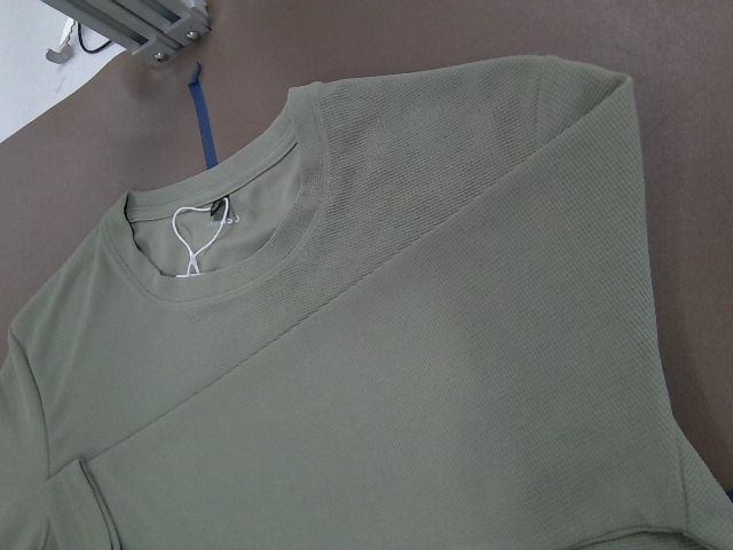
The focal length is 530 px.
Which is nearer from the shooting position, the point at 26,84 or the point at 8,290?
the point at 8,290

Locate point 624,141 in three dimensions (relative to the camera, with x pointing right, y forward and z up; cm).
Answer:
(12.9, 26.5, 6.6)

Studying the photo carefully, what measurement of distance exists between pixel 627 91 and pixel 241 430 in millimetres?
303

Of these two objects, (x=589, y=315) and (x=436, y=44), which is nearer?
(x=589, y=315)

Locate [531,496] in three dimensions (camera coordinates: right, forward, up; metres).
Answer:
(0.084, 0.271, -0.114)

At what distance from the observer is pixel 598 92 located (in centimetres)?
27.7

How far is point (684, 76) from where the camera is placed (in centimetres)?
26.3

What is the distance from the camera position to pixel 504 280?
289mm

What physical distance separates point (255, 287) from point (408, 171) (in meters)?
0.13

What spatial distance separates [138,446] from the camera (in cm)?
39.3

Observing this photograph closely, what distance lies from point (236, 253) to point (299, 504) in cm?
17.0

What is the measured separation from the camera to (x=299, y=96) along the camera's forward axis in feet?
1.18

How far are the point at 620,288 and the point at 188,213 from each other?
0.967 ft

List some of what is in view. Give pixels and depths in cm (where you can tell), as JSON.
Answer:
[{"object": "small black label", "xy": [215, 212], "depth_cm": 37.8}, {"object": "looped white string", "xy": [184, 246]}]

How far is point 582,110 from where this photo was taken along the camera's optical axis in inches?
11.06

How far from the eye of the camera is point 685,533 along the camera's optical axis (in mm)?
240

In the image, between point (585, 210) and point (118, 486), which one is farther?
point (118, 486)

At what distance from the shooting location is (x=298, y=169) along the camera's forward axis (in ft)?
1.17
